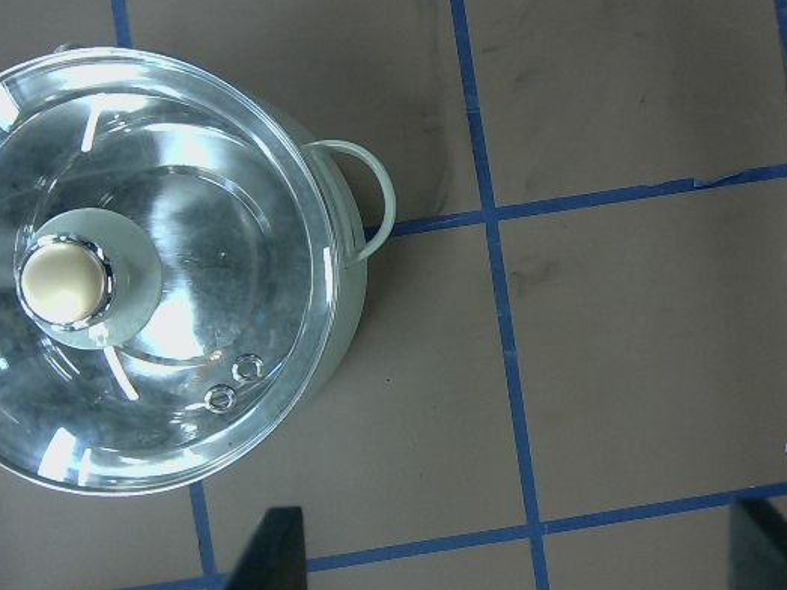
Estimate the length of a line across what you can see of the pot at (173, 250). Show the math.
Real size ≈ 22.4 cm
Edges: (185, 63), (185, 482)
Size in the image = 482 - 63 = 419 px
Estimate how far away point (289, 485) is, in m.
0.51
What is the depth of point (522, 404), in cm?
51.6
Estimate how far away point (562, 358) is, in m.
0.52
